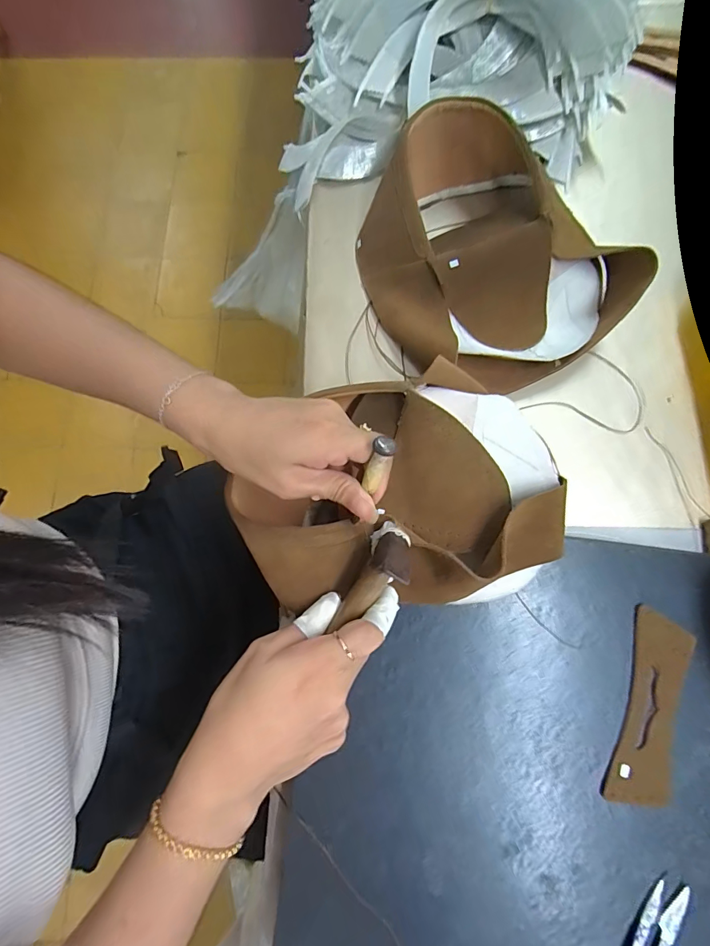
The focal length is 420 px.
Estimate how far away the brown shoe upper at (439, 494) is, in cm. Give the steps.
Endpoints: (225, 487), (565, 487)
Real size ≈ 24.7 cm
Size in pixels = 565 − 225 = 340 px
Distance = focal length × real size / size in pixels = 420 × 24.7 / 340 = 30.5 cm
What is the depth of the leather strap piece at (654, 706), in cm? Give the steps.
Endpoints: (666, 616), (630, 805)
Real size ≈ 13.7 cm
Size in pixels = √((666 − 630)² + (805 − 616)²) = 192 px
Distance = focal length × real size / size in pixels = 420 × 13.7 / 192 = 30.0 cm
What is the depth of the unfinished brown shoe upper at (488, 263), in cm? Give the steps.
Endpoints: (403, 125), (616, 326)
Real size ≈ 26.3 cm
Size in pixels = √((616 − 403)² + (326 − 125)²) = 293 px
Distance = focal length × real size / size in pixels = 420 × 26.3 / 293 = 37.7 cm
